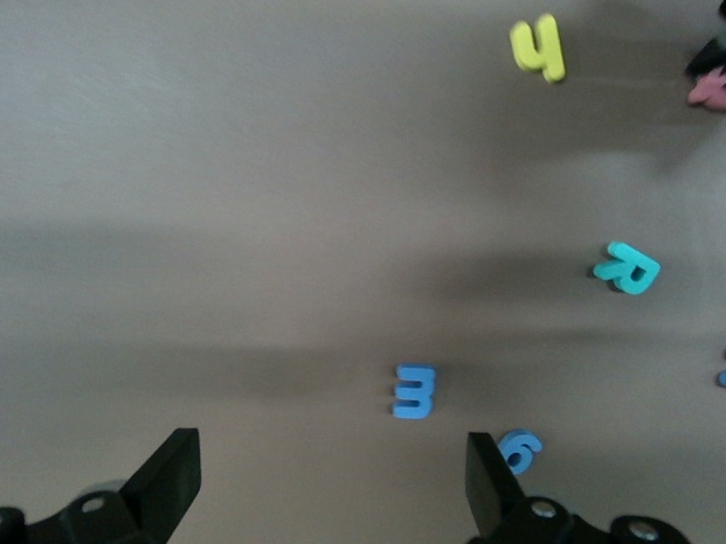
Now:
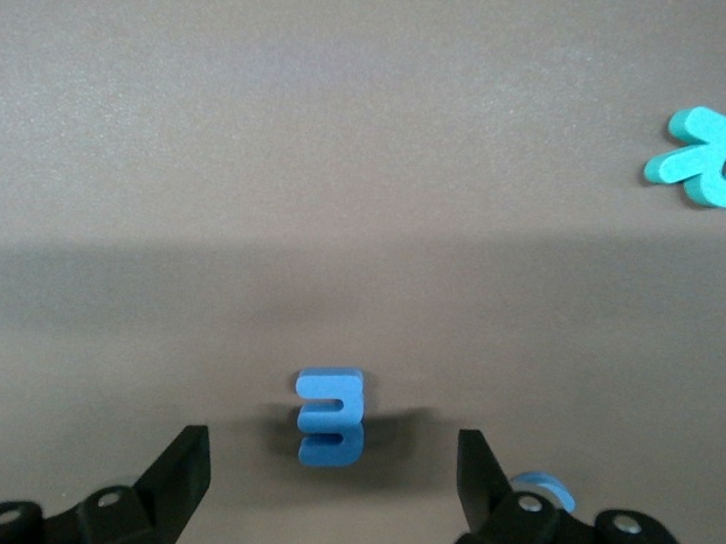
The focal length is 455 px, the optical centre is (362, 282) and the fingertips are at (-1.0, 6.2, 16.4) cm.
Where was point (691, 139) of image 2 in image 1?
[616, 257]
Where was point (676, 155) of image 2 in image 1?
[609, 267]
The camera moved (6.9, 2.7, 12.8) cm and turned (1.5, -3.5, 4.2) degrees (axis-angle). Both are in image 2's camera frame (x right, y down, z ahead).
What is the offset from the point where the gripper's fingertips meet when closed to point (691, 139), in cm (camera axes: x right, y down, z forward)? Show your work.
In image 1: (616, 257)
Lens distortion: small
Corrected for the turn = (616, 257) rotated by (-1.5, 3.5, -4.2) degrees = (651, 248)
Disparity in y = 248 - 139 = 109 px
Pixels from centre = 248 - 282 = -34 px
Depth = (focal length · move down - pixels from centre · move ahead) / disparity = (455 · 2.7 - (-34) · 12.8) / 109 = (1228.5 - (-435.2)) / 109 = 1663.7 / 109 = 15.3 cm
Right of the camera ≈ 11.2 cm
Down from the camera ≈ -4.9 cm
Offset = (right, down, depth) - fingertips = (11.2, -4.9, 15.3) - (-1.0, 6.2, 16.4) = (12.2, -11.1, -1.1) cm
Between the fingers? no
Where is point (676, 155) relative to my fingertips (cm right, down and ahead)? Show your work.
In image 1: (609, 267)
Lens distortion: small
Corrected for the turn = (609, 267) rotated by (-1.5, 3.5, -4.2) degrees = (645, 259)
Disparity in y = 259 - 155 = 104 px
Pixels from centre = 259 - 282 = -23 px
Depth = (focal length · move down - pixels from centre · move ahead) / disparity = (455 · 2.7 - (-23) · 12.8) / 104 = (1228.5 - (-294.4)) / 104 = 1522.9 / 104 = 14.6 cm
Right of the camera = (x - centre x) · depth / focal length = (676 - 362) · 14.6 / 455 = 10.1 cm
Down from the camera = (y - centre y) · depth / focal length = (155 - 282) · 14.6 / 455 = -4.1 cm
Offset = (right, down, depth) - fingertips = (10.1, -4.1, 14.6) - (-1.0, 6.2, 16.4) = (11.1, -10.3, -1.8) cm
Between the fingers? no
